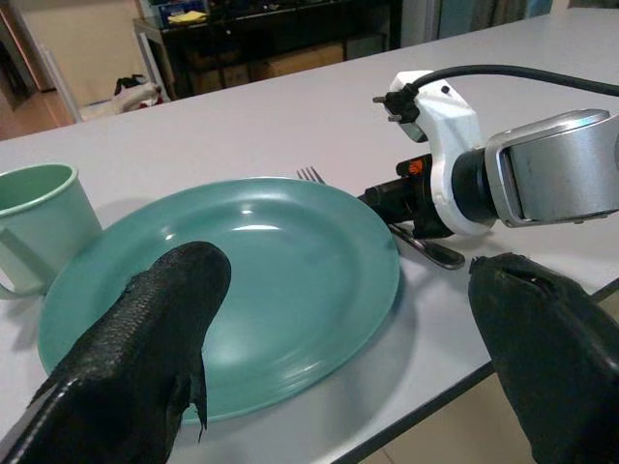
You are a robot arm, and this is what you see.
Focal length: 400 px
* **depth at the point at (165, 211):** 32.8 cm
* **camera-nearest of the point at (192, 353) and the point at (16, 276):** The point at (192, 353)
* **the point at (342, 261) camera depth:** 27.3 cm
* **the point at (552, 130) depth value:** 17.9 cm
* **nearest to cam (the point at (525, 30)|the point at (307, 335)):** The point at (307, 335)
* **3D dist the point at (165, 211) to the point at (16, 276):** 11.2 cm
